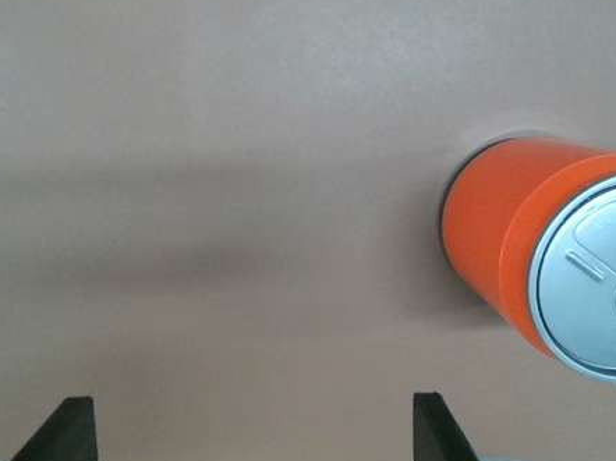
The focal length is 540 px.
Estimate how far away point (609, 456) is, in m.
0.651
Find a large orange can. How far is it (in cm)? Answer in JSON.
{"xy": [598, 248], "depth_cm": 38.9}
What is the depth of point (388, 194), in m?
0.587
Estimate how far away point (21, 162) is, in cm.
57.8
